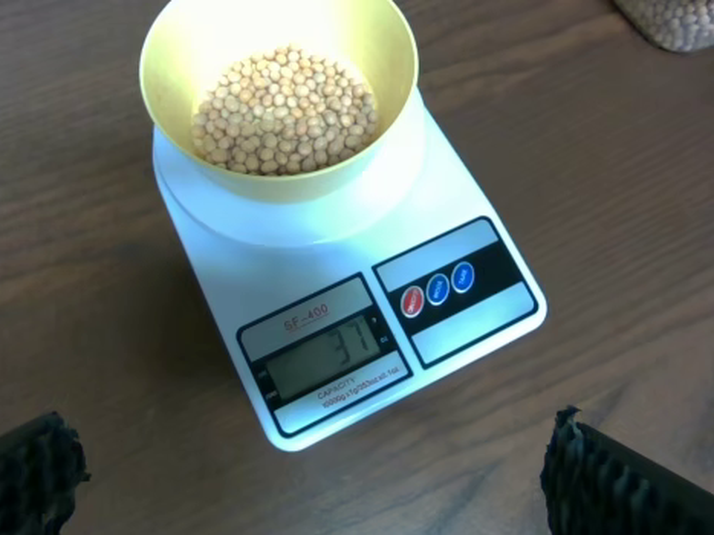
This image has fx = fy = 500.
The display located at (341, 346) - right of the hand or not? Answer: Yes.
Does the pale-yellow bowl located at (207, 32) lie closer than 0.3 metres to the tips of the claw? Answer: Yes.
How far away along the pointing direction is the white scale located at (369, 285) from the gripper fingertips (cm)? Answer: Approx. 14.5 centimetres.
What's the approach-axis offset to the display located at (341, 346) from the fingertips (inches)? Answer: That'd be 4.9 inches.
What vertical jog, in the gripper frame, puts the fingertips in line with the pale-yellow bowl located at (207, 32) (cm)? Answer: It's 7.3 centimetres up.
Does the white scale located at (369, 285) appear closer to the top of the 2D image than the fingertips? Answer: Yes.
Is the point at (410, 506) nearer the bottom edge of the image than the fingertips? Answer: Yes.
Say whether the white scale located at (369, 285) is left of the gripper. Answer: No.
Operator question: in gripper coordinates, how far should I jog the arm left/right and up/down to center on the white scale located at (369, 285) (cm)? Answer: Go 2.5 centimetres right and 3.8 centimetres down.
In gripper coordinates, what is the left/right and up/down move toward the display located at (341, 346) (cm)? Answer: Go 1.2 centimetres right and 6.1 centimetres down.
